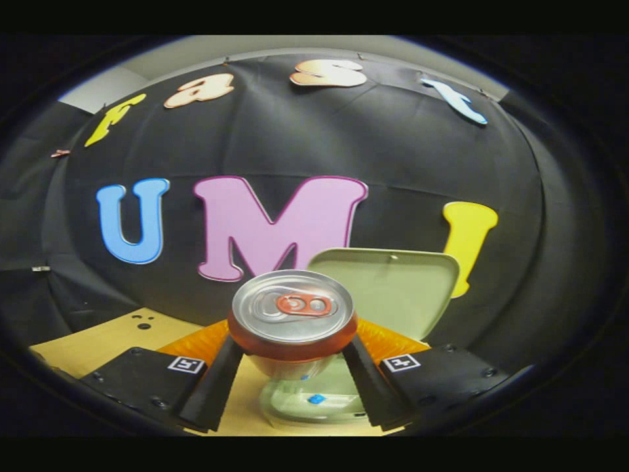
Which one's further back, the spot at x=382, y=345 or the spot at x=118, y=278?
That's the spot at x=118, y=278.
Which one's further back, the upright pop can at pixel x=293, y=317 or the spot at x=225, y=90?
That's the spot at x=225, y=90.
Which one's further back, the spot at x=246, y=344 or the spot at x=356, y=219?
That's the spot at x=356, y=219.
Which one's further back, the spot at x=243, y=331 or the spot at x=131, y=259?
That's the spot at x=131, y=259.
